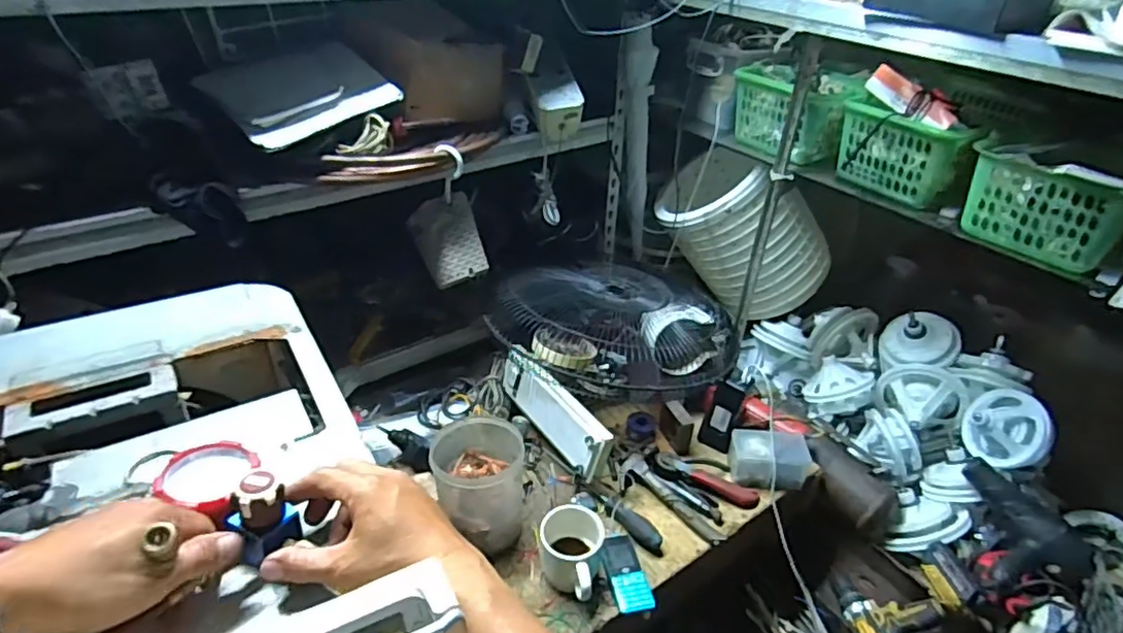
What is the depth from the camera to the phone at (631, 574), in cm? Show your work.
Edges: (609, 536), (640, 612)
Actual size across the view ≈ 12.4 cm
Apparent size = √((640 - 609)² + (612 - 536)²) = 82 px
Focal length ≈ 630 px
Depth = focal length · actual size / apparent size = 630 · 12.4 / 82 = 95.3 cm
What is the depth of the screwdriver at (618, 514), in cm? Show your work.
Edges: (587, 484), (662, 556)
Actual size across the view ≈ 17.0 cm
Apparent size = √((662 - 587)² + (556 - 484)²) = 104 px
Depth = focal length · actual size / apparent size = 630 · 17.0 / 104 = 103.0 cm
